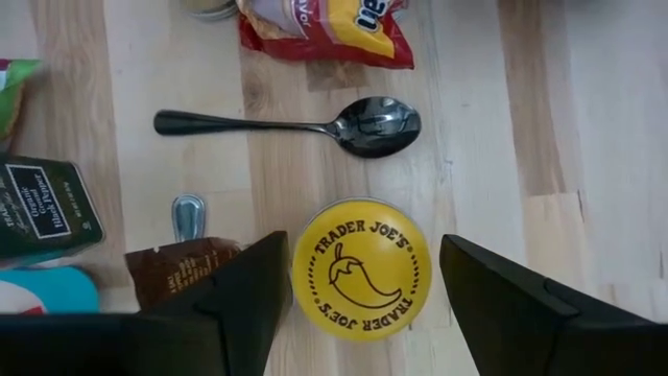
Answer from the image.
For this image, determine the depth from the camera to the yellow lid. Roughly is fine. 115 mm
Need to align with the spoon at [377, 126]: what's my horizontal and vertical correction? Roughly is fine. right 15 mm, then up 20 mm
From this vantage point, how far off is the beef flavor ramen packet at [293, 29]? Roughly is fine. 194 mm
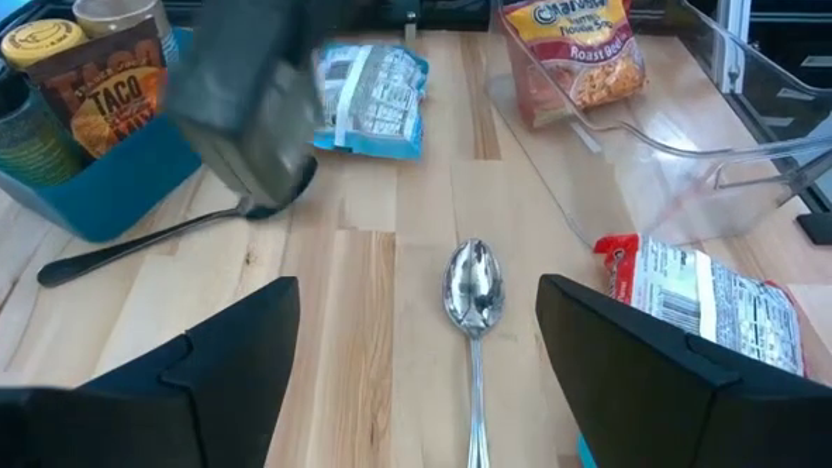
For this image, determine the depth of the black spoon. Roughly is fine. 309 mm
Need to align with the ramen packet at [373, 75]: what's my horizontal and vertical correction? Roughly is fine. left 20 mm, then up 37 mm
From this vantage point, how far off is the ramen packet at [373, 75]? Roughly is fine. 387 mm
